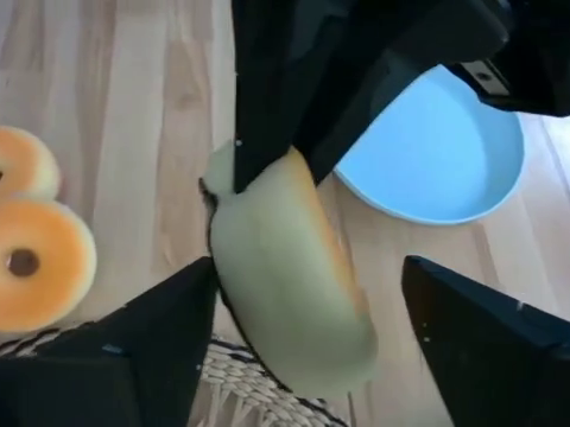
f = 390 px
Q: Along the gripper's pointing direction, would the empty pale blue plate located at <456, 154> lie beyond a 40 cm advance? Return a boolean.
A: false
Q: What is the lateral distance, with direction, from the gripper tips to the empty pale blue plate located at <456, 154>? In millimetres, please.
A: 143 mm right
